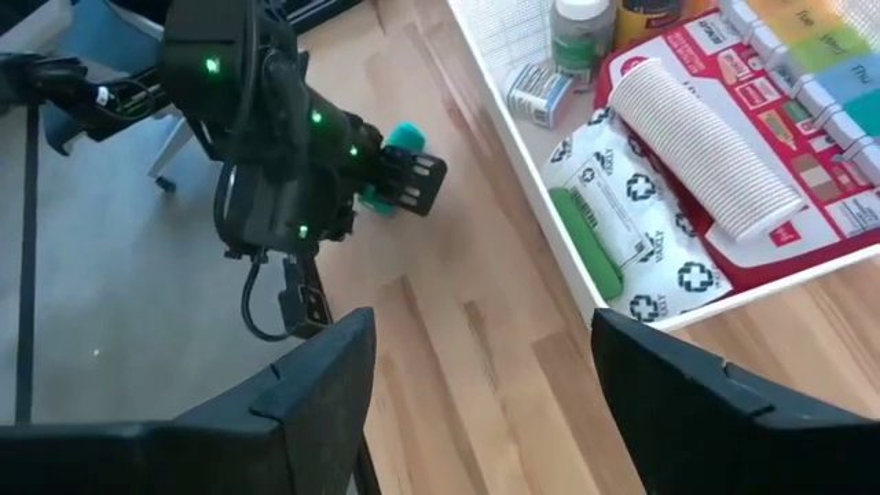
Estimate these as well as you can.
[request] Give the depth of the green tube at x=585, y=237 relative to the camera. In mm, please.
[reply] That's 366 millimetres.
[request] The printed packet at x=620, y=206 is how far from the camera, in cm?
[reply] About 35.8 centimetres from the camera.
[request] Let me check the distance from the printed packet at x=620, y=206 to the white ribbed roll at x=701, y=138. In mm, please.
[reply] About 75 millimetres.
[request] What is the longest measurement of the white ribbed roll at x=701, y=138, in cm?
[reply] I make the white ribbed roll at x=701, y=138 about 16.7 centimetres.
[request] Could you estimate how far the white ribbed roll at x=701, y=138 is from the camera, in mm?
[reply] 330 millimetres, roughly.
